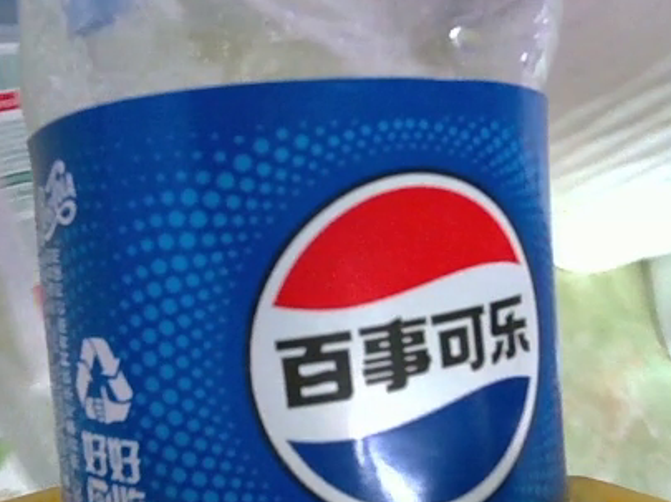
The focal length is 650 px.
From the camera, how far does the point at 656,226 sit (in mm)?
395

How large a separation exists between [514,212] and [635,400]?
46.2 cm

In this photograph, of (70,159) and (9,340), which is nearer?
(70,159)

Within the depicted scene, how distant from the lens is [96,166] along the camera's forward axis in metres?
0.06

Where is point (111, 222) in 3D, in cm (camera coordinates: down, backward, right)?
(-0.3, -6.0, -2.1)

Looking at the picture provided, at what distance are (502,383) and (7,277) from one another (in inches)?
9.05

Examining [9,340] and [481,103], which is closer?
[481,103]

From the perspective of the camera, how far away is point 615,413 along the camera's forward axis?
44.9 centimetres

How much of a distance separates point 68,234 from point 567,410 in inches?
16.21

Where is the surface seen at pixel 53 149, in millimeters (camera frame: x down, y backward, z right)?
(-10, -65, -28)

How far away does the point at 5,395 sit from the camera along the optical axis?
181 mm

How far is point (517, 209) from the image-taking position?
6.8 centimetres

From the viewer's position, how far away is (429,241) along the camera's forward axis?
61mm

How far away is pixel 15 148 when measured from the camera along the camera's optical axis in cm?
20.3

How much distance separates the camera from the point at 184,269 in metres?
0.06

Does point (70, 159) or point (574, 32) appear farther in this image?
point (574, 32)

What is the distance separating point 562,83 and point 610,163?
0.172 feet

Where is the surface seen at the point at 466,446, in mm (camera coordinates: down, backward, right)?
(19, -63, 13)

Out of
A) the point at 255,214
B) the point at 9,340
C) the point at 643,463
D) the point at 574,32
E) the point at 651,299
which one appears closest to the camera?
the point at 255,214

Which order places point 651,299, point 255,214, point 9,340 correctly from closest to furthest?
point 255,214
point 9,340
point 651,299

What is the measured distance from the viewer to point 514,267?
6.8 cm

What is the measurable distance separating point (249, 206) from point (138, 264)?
0.01 meters
